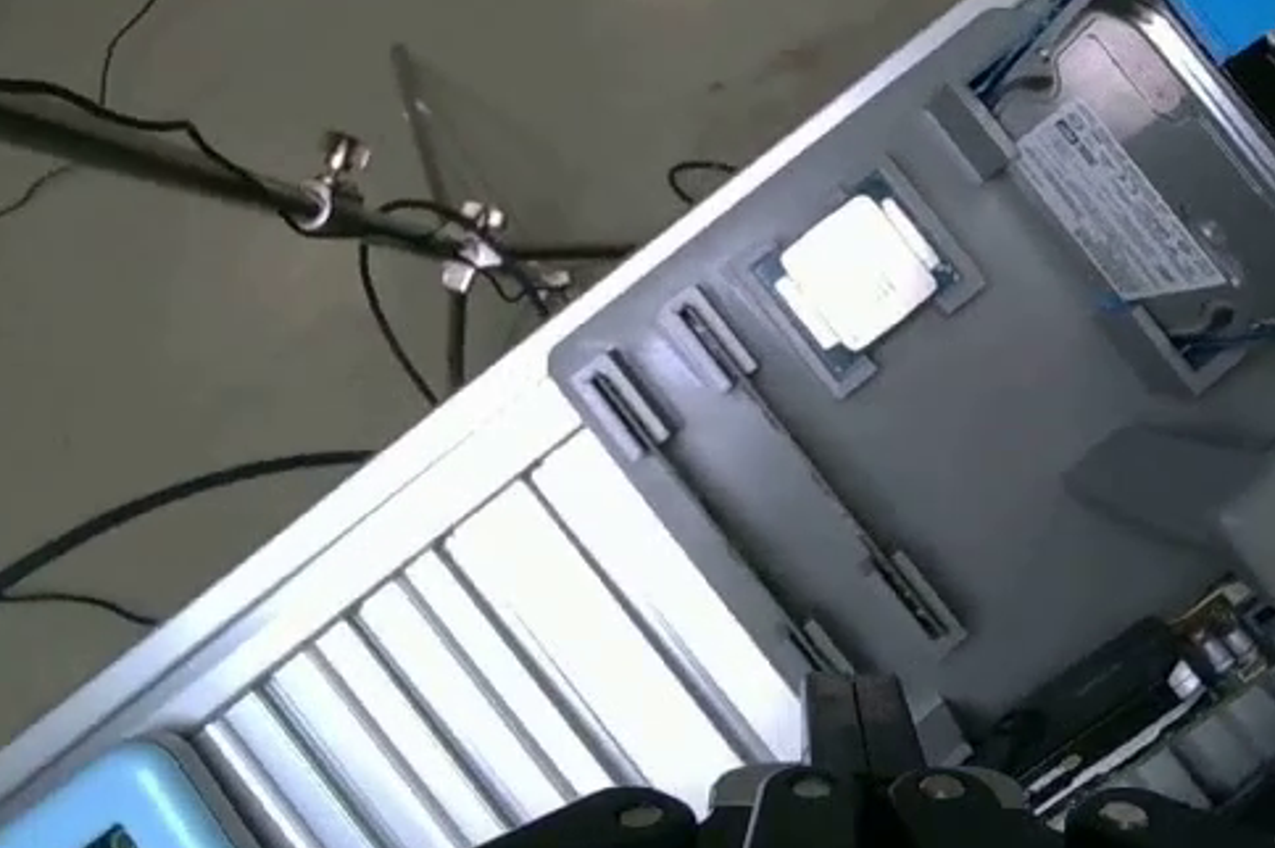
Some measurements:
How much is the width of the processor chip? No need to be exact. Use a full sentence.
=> The estimated width of the processor chip is 5 centimetres.
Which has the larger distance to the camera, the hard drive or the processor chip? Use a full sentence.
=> Ranking the hard drive and the processor chip by depth, the farther comes out as the processor chip.
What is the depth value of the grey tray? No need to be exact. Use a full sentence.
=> The grey tray lies at roughly 36 centimetres from the camera.
